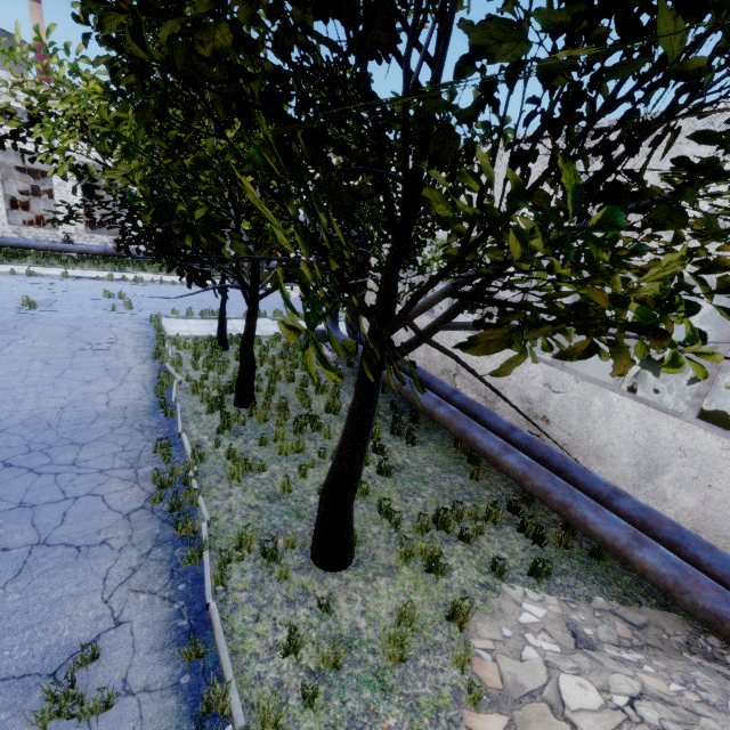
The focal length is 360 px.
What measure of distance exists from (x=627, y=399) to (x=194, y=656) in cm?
854

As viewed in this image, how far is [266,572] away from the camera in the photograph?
5.62 metres

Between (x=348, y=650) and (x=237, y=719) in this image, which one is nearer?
(x=237, y=719)

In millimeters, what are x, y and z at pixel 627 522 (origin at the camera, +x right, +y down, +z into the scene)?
(4682, 2813, 6500)

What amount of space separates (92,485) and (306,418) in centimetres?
463

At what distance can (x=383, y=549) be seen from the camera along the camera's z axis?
6.36m

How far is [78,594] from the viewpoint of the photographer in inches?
193

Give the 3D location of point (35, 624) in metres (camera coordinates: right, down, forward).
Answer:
(-4.05, 3.19, 4.49)

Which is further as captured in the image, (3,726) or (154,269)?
(154,269)

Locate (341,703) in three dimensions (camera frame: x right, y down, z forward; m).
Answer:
(-0.27, 3.90, 4.21)

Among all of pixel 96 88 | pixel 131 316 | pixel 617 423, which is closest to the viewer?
pixel 96 88

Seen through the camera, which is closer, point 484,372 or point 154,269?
point 484,372

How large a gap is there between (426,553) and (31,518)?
21.3ft

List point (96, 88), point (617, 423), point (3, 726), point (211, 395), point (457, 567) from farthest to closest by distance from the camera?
point (211, 395) → point (617, 423) → point (457, 567) → point (96, 88) → point (3, 726)

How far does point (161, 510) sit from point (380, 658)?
171 inches

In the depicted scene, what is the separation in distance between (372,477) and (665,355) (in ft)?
32.3

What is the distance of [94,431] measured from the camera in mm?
8242

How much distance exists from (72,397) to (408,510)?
29.4ft

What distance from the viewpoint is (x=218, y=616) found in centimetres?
477

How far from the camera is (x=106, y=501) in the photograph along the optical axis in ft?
21.1

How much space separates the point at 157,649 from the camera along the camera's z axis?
443 centimetres

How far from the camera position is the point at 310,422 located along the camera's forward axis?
9.65 m

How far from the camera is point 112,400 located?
31.4ft
